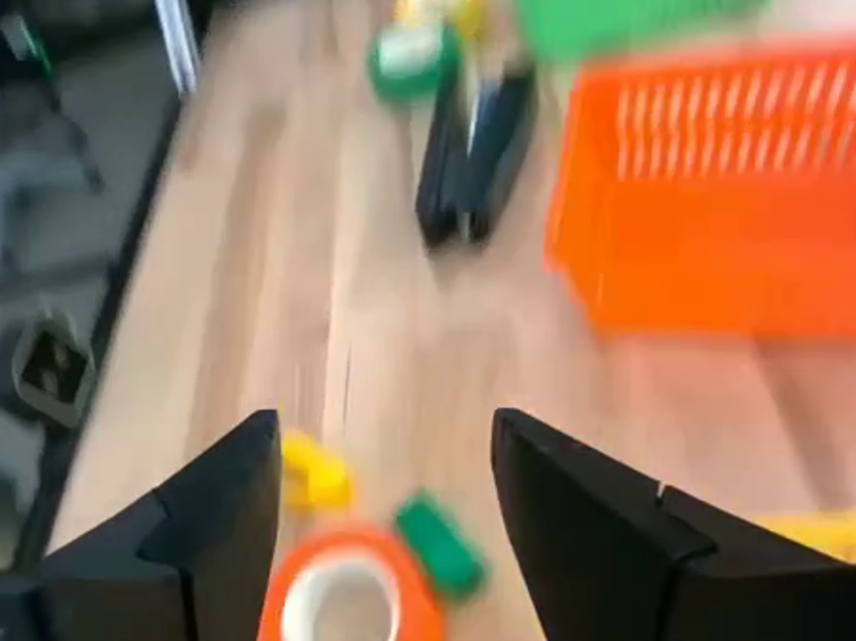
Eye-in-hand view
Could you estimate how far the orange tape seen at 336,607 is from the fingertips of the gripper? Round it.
~15 centimeters

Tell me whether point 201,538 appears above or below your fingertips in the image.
below

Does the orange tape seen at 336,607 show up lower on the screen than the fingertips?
yes

